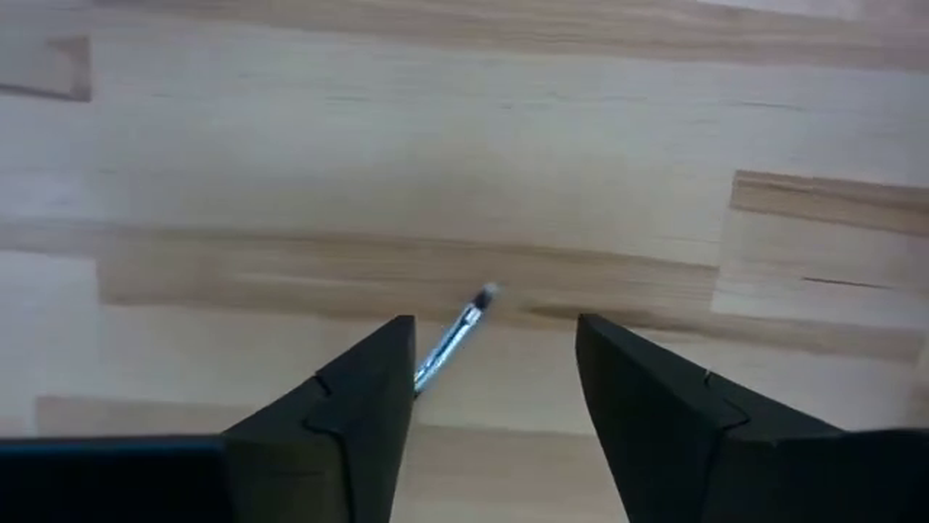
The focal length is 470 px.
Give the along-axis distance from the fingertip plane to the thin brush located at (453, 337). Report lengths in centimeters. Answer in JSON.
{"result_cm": 3.2}

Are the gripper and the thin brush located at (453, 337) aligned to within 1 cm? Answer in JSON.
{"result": false}

